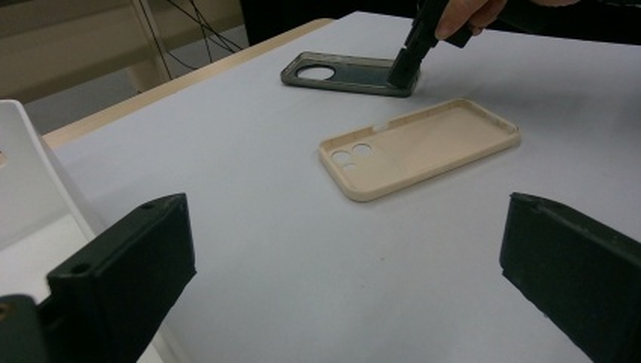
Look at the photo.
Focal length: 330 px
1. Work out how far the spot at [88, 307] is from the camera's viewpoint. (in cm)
The camera is 6 centimeters from the spot at [88, 307].
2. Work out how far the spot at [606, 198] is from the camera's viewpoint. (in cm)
The camera is 24 centimeters from the spot at [606, 198].
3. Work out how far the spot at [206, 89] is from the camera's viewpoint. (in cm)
The camera is 43 centimeters from the spot at [206, 89].
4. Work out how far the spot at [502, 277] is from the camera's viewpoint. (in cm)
The camera is 20 centimeters from the spot at [502, 277].
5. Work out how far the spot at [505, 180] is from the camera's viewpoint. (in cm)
The camera is 26 centimeters from the spot at [505, 180].
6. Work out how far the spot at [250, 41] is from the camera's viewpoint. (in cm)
The camera is 150 centimeters from the spot at [250, 41].
